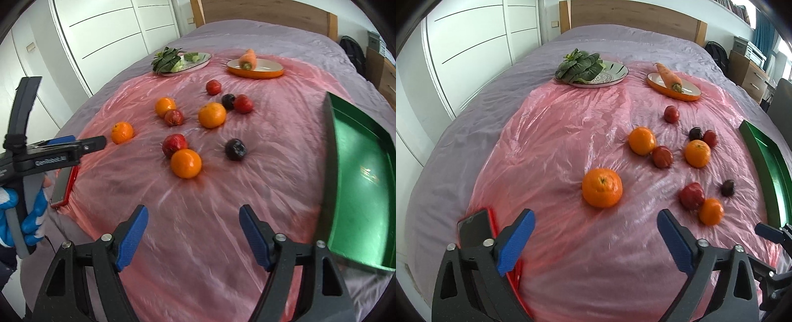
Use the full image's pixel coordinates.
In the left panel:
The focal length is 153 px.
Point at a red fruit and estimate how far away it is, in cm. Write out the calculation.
Position in the image: (174, 145)
Edges: (162, 151), (184, 138)
Size in pixels = √((184 − 162)² + (151 − 138)²) = 26 px
Actual size ≈ 3.6 cm
Depth = focal length × actual size ÷ size in pixels = 153 × 3.6 ÷ 26 = 21.2 cm
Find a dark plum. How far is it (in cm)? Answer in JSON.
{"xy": [235, 149], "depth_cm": 17.9}
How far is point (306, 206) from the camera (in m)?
0.129
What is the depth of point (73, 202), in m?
0.207
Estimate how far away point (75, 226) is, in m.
0.180
